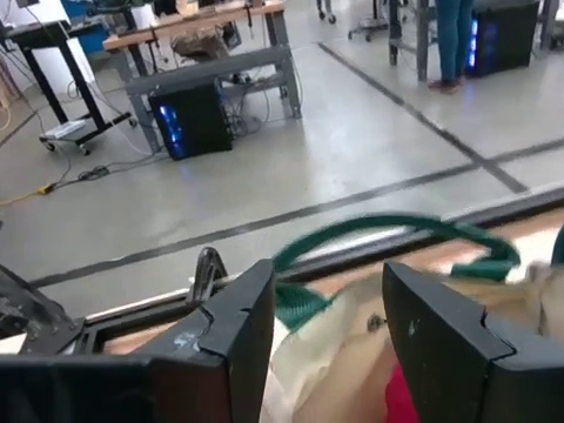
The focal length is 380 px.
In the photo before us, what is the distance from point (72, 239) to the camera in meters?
2.230

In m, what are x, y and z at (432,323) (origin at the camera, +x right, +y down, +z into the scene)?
(0.029, 0.022, 0.072)

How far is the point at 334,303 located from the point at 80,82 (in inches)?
134.55

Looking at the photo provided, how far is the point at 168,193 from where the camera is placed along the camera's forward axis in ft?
8.091

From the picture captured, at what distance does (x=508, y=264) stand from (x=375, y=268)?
217mm

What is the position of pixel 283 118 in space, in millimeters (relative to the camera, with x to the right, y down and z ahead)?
(15, -768, 3145)

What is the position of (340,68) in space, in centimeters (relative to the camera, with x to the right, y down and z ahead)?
(60.9, -149.4, 397.7)

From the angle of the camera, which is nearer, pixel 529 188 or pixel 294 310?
pixel 294 310

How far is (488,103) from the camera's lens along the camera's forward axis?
275.7 cm

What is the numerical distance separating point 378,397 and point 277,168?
230.4 centimetres

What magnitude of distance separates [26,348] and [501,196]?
2.048 metres

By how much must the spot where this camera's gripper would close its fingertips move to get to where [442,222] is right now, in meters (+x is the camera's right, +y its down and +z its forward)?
(0.079, -0.014, 0.106)

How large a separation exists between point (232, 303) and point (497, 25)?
12.123 ft

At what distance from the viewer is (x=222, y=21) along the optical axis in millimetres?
2640

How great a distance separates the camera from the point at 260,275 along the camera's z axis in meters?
0.091

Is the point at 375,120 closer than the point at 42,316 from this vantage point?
No

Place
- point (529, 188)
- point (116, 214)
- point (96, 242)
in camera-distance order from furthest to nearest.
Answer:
point (116, 214), point (96, 242), point (529, 188)

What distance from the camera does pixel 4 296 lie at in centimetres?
116.4

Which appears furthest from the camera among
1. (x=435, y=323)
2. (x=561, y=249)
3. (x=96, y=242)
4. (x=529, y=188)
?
(x=96, y=242)

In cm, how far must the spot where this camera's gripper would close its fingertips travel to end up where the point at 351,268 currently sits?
31.0

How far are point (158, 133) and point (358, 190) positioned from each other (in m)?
1.702

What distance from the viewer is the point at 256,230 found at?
2009 millimetres

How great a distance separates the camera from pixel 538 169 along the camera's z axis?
202.1cm

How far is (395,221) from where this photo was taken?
0.221 meters

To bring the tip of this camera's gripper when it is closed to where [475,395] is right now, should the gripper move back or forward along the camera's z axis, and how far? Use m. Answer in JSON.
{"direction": "back", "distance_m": 0.049}

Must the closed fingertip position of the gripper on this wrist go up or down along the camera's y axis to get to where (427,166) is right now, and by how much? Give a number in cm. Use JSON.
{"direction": "up", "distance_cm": 28.7}

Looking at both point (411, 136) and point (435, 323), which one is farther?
point (411, 136)
